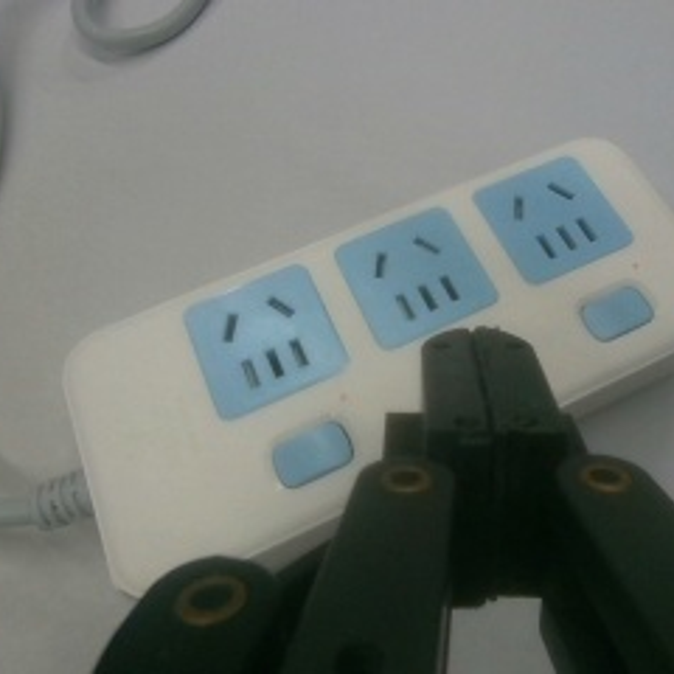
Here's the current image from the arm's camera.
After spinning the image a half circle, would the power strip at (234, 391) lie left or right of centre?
right
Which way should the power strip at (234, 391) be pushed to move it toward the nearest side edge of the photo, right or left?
left
